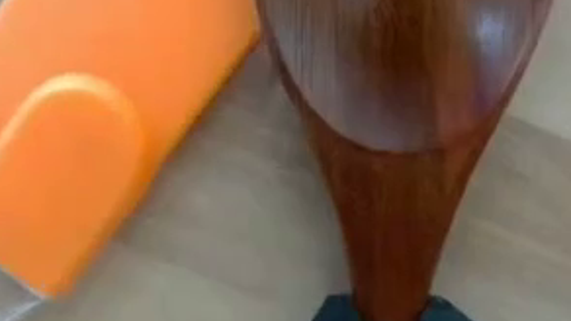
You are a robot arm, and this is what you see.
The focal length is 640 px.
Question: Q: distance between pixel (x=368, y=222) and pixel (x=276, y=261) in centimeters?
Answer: 1.4 cm.

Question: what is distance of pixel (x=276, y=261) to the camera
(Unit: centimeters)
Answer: 8.8 cm.

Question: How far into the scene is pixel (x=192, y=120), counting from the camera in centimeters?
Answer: 8.2 cm.

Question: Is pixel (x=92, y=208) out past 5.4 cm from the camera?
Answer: Yes.

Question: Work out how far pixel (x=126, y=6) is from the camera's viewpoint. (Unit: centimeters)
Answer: 7.9 cm.

